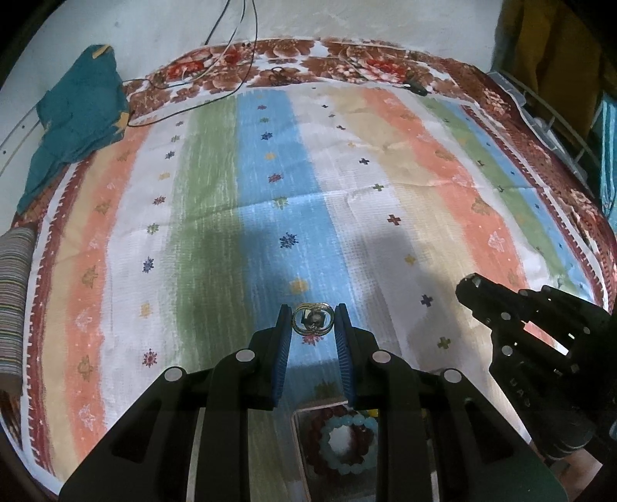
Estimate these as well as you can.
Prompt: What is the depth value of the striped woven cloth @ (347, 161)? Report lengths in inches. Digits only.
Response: 13.9

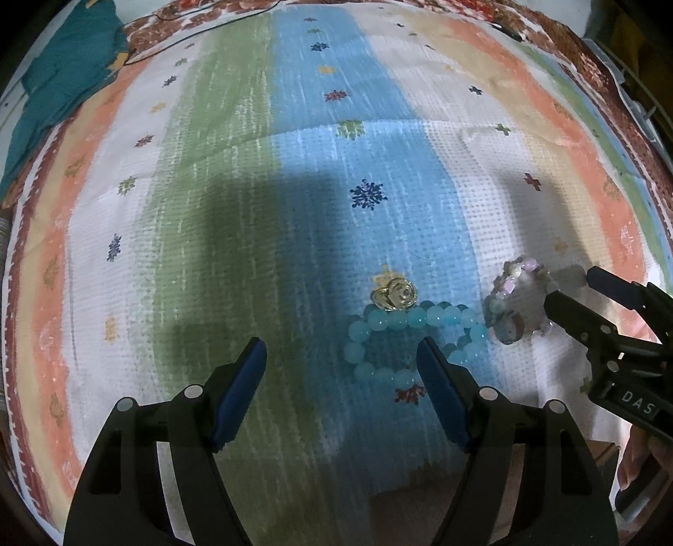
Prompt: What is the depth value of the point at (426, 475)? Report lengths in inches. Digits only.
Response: 4.3

